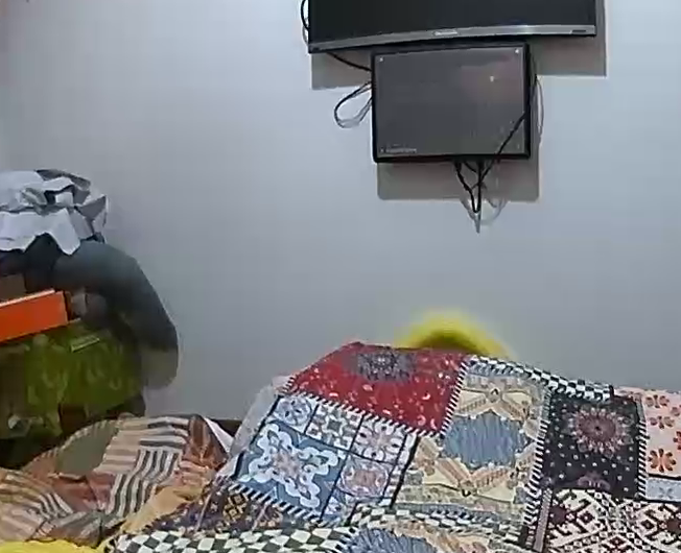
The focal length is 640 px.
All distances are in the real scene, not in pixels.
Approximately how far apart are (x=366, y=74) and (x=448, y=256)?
1.781 ft

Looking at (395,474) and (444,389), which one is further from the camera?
(444,389)

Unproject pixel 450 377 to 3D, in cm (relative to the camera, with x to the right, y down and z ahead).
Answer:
(17.1, 15.6, 98.6)

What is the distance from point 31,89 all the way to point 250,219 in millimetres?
1069

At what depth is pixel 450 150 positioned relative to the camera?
156.1 cm

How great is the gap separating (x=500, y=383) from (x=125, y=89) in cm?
159.0

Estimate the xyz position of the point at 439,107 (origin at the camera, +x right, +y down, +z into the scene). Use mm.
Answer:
(229, -423, 1554)

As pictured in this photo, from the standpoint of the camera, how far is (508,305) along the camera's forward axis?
1641 millimetres

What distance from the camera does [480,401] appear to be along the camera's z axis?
3.070 ft

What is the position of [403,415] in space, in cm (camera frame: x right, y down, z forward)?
(9.0, 20.0, 91.1)

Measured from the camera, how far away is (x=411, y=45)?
1.590 meters

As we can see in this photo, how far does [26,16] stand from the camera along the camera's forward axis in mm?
2099

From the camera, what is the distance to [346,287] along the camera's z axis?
1.795 metres

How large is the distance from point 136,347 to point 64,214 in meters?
0.505

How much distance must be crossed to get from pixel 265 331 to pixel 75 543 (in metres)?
1.046

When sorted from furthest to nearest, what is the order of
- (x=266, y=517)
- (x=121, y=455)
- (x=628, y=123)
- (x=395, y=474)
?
(x=628, y=123) > (x=121, y=455) > (x=395, y=474) > (x=266, y=517)

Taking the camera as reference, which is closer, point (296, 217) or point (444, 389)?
point (444, 389)

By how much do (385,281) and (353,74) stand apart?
1.888 ft

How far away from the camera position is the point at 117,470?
1218 mm

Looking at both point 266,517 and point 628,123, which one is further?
point 628,123

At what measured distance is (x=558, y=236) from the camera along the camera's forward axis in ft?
5.136

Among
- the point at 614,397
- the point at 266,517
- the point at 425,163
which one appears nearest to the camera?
the point at 266,517

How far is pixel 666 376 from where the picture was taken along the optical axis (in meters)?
1.509
